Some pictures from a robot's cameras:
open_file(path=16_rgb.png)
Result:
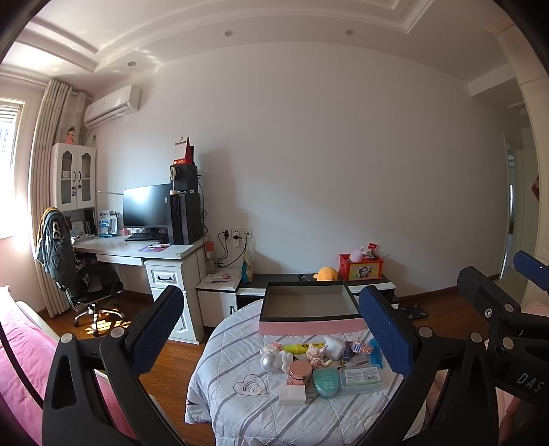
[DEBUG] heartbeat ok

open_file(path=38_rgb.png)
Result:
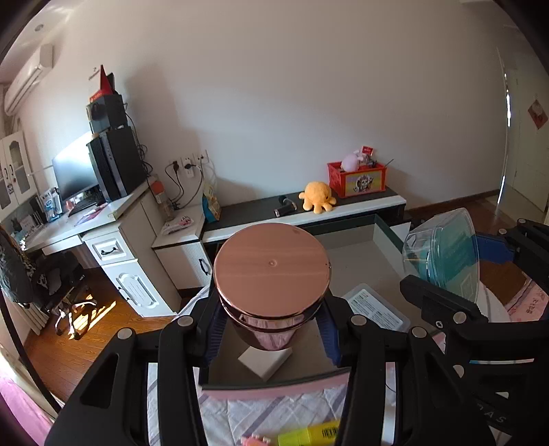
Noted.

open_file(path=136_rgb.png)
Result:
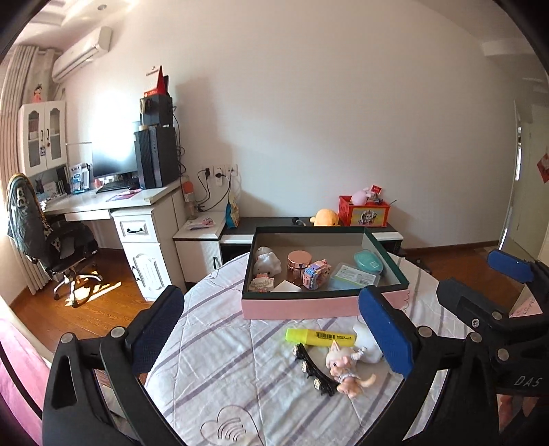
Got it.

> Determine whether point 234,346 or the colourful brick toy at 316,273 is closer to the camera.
Point 234,346 is closest.
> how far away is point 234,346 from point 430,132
Approximately 1.97 meters.
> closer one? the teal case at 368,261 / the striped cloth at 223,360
The closer one is the striped cloth.
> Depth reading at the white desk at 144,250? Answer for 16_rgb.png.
About 1.30 meters.
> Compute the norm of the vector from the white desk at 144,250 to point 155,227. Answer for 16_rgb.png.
Roughly 0.45 meters.
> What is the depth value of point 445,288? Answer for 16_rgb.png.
Roughly 1.70 meters.
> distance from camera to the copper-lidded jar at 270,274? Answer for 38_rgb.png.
I'd estimate 0.08 meters.
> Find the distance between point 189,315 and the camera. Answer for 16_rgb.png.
It's roughly 1.30 meters from the lens.
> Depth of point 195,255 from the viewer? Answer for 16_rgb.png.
1.48 meters, roughly.
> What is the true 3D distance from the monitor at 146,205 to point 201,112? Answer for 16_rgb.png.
About 0.96 meters apart.
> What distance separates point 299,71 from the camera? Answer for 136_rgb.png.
About 1.16 meters from the camera.
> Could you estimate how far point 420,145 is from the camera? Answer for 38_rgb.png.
Close to 1.27 meters.
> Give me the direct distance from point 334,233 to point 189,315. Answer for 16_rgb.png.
Approximately 1.29 meters.
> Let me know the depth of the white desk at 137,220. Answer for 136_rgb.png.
I'd say 0.98 meters.
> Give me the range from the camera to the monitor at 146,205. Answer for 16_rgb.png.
I'd say 1.61 meters.
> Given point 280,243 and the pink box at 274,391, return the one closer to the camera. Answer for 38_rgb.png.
The nearer one is point 280,243.
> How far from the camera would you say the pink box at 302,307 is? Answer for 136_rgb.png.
Estimated at 0.31 meters.
